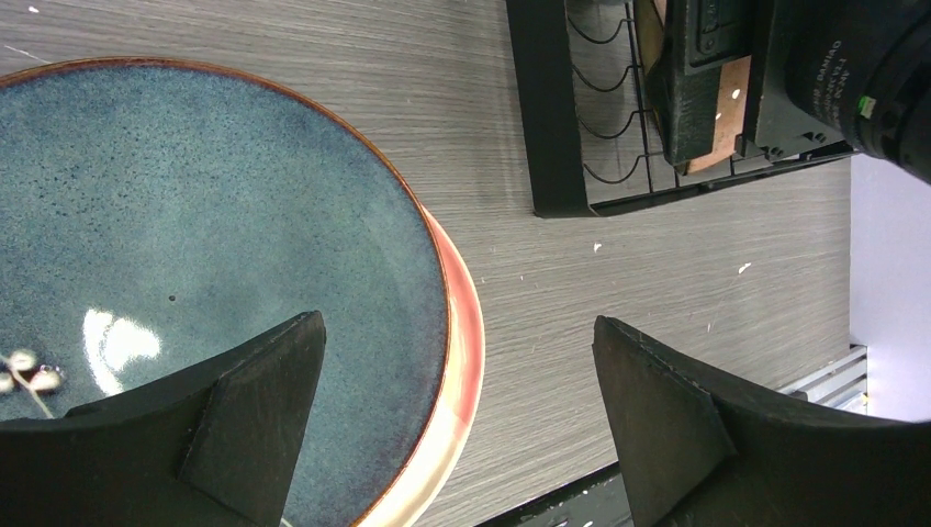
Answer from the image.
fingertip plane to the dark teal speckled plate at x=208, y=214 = 59 millimetres
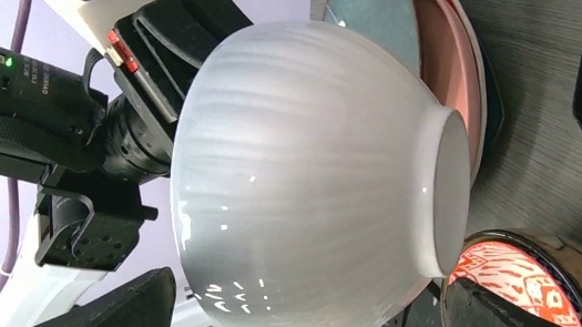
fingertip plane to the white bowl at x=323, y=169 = 7 millimetres
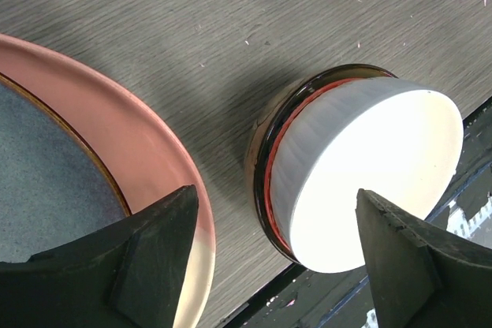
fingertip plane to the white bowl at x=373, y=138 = 23 millimetres
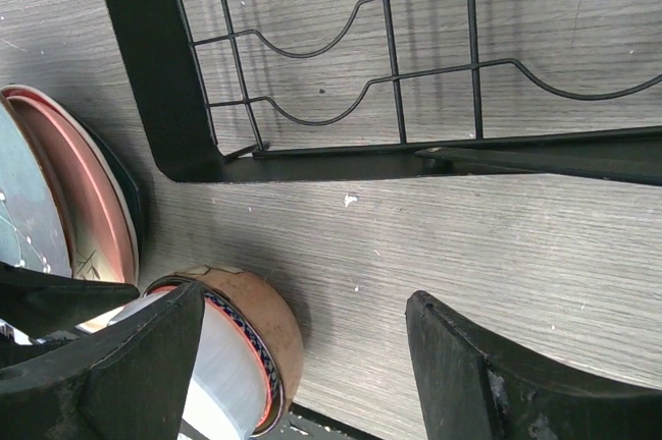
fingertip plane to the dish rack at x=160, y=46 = 156 millimetres
